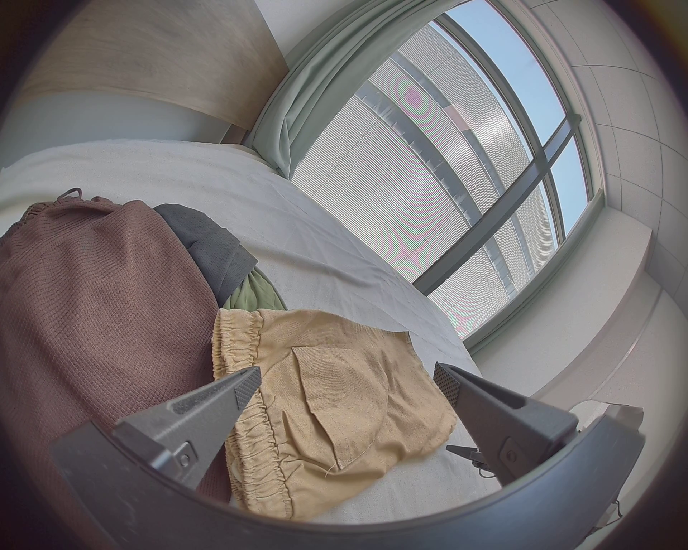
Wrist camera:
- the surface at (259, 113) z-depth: 27.8 inches
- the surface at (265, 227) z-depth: 15.3 inches
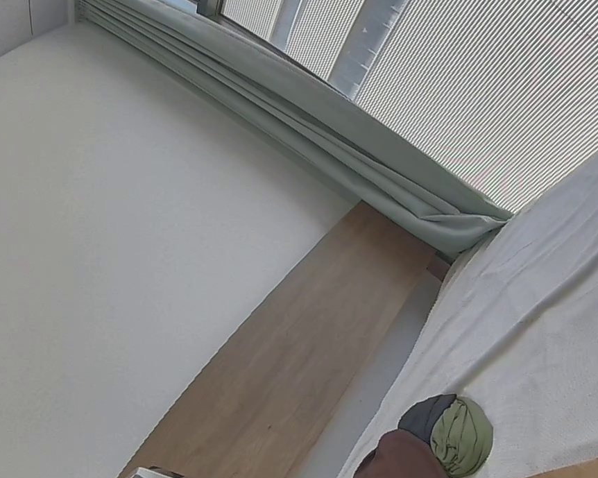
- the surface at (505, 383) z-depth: 19.3 inches
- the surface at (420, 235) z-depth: 53.8 inches
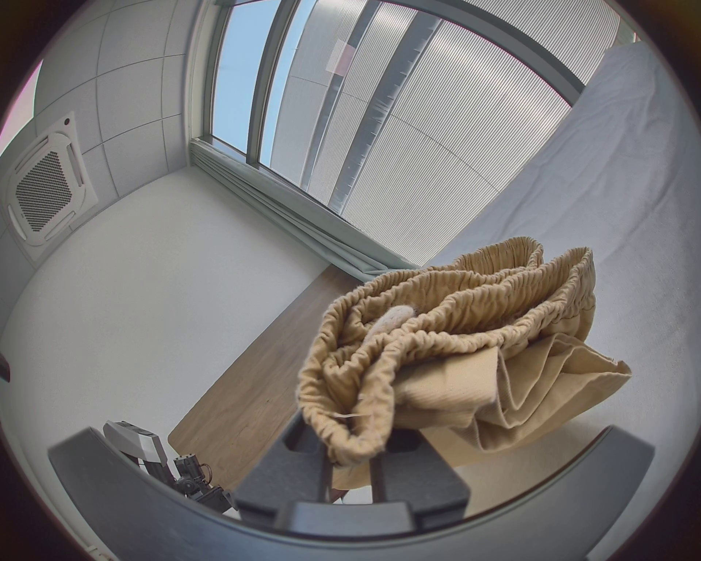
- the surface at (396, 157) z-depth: 34.4 inches
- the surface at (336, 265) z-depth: 50.5 inches
